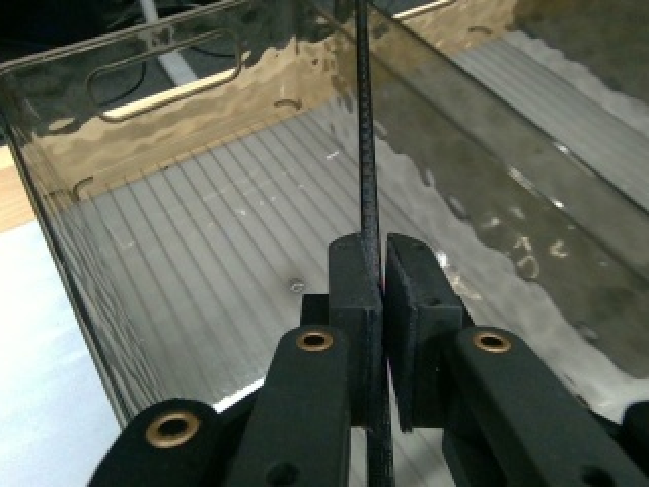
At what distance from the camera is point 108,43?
21.1cm

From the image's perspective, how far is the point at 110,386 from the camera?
12.0cm

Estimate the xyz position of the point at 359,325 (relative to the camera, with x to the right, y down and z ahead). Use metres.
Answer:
(0.006, 0.014, 0.077)

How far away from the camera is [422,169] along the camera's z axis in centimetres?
21.5

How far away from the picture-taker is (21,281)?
0.221 m

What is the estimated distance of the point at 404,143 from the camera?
219mm

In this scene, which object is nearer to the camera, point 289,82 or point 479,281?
point 479,281

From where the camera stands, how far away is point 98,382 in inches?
7.67

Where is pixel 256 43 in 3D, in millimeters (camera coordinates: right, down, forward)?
(-39, -114, 251)

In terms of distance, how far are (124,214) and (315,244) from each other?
0.106 m

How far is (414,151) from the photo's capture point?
0.702 ft

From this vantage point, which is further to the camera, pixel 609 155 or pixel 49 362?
pixel 609 155

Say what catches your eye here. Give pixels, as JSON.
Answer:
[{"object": "thin dark chopstick", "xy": [366, 130]}]

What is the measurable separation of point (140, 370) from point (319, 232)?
10.8 cm

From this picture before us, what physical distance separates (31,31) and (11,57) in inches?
4.23

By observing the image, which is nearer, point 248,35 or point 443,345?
point 443,345

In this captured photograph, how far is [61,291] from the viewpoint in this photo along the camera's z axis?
0.218m

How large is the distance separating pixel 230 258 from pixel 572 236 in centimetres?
15.6
